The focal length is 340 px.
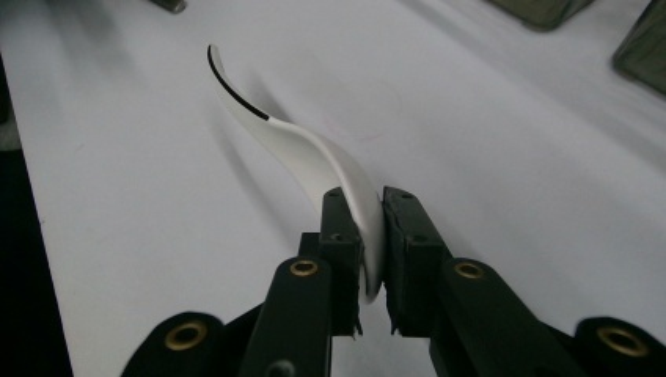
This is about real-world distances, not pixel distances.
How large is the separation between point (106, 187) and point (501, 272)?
7.59 inches

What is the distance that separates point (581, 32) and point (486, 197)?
104 mm

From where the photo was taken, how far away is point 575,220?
5.07 inches

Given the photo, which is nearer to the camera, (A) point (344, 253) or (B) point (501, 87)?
(A) point (344, 253)

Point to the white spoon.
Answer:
[314, 157]

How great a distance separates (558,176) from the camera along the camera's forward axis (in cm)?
13.7

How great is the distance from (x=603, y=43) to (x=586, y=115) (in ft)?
0.15

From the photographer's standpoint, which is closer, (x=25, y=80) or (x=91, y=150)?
(x=91, y=150)

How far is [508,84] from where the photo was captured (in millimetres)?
162

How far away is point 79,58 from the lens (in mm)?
236

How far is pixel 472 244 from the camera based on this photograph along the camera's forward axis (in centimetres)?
13.2

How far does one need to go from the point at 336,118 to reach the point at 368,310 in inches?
3.74

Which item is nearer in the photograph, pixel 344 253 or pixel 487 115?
pixel 344 253

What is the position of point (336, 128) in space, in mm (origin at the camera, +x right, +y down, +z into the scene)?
(2, -30, 169)

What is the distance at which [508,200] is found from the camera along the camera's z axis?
13.7 cm

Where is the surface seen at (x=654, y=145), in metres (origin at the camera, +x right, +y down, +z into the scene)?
(0.129, -0.017, 0.136)

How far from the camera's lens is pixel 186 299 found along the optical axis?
5.65 inches

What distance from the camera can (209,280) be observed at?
0.477ft
